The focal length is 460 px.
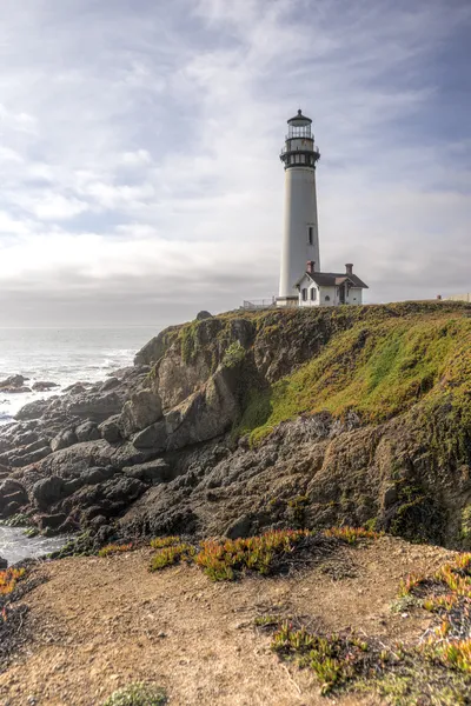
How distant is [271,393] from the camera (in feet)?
81.6

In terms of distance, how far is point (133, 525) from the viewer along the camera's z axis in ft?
60.4

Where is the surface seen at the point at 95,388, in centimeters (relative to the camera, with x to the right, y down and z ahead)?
(-1340, 345, 4441)

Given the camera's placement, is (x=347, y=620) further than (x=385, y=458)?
No

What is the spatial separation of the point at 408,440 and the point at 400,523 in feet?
8.69

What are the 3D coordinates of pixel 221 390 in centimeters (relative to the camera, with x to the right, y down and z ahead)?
(-75, 207, 2577)

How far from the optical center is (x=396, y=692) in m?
6.74

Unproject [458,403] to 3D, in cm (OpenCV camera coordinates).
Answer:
(691, 155, 1431)

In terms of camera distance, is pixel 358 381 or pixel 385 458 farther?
pixel 358 381

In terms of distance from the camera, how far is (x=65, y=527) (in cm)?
2034

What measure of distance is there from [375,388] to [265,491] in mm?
6256

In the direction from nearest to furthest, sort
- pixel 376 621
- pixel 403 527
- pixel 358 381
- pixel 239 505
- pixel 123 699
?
pixel 123 699, pixel 376 621, pixel 403 527, pixel 239 505, pixel 358 381

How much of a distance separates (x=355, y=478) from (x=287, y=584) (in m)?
5.16

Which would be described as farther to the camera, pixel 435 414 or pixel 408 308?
pixel 408 308

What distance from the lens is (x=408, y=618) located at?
8.89m

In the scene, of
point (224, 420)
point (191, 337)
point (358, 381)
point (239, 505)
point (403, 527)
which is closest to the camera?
point (403, 527)

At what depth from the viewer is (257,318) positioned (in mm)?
29984

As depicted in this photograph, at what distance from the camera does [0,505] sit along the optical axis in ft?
76.0

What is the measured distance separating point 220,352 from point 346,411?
40.0 ft

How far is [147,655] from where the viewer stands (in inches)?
340

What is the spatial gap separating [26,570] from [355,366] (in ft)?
52.0

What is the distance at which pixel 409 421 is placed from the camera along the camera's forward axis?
50.0ft

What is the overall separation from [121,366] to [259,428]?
5850 cm
